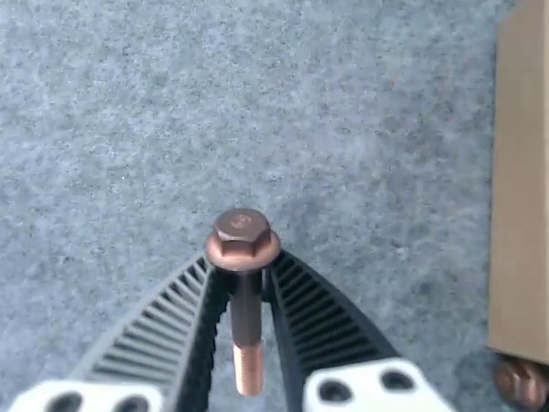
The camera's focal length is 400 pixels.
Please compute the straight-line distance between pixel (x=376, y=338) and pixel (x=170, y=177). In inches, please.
Approximately 4.9 in.
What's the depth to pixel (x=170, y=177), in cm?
Approximately 18.2 cm.
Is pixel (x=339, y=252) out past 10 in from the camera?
Nope.
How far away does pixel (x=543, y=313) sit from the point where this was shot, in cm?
Approximately 12.8 cm.
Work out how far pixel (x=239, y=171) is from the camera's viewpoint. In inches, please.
Approximately 7.2 in.
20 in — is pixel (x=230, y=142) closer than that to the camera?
Yep.
